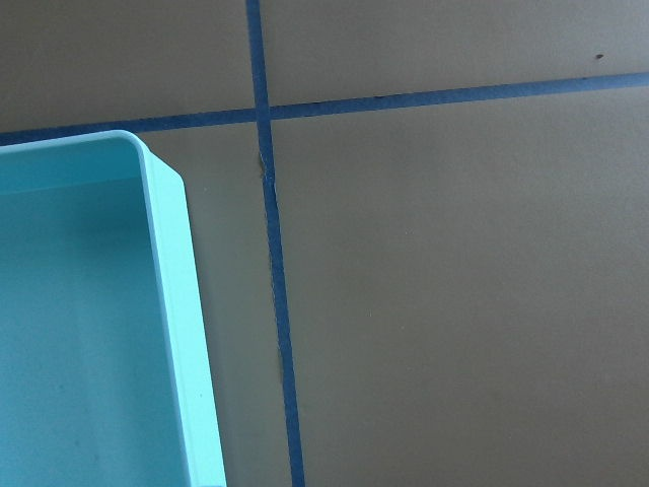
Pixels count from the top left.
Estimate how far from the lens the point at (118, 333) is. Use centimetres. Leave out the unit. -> 35.9
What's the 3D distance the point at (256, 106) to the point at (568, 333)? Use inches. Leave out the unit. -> 11.9
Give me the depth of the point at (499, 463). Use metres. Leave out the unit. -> 0.371
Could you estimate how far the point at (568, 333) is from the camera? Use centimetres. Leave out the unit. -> 36.9
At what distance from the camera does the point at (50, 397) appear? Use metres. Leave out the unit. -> 0.360
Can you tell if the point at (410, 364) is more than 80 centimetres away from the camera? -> no
